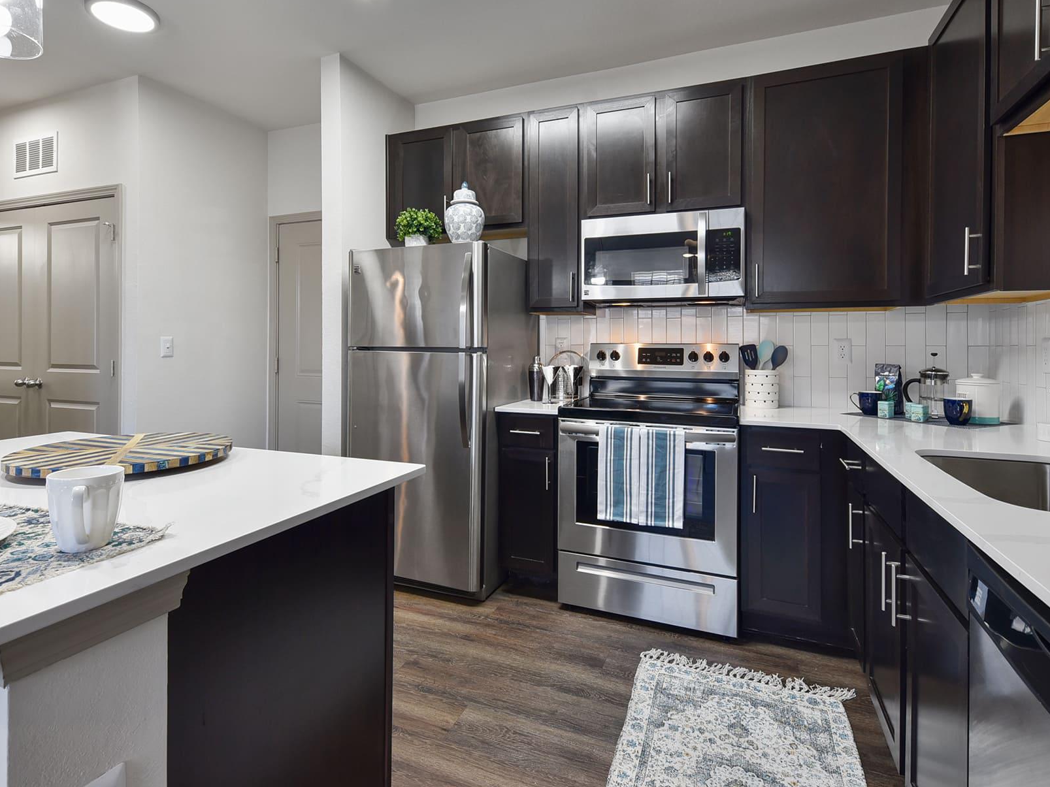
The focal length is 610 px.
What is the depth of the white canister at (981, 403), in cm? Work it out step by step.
Endpoints: (977, 373), (977, 424)
Actual span ≈ 19.2 cm
Span in pixels = 424 − 373 = 51 px
Depth = focal length × actual span / span in pixels = 610 × 19.2 / 51 = 229.6 cm
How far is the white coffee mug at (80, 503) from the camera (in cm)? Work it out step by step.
Endpoints: (83, 466), (83, 552)
Actual span ≈ 11.2 cm
Span in pixels = 552 − 466 = 86 px
Depth = focal length × actual span / span in pixels = 610 × 11.2 / 86 = 79.4 cm
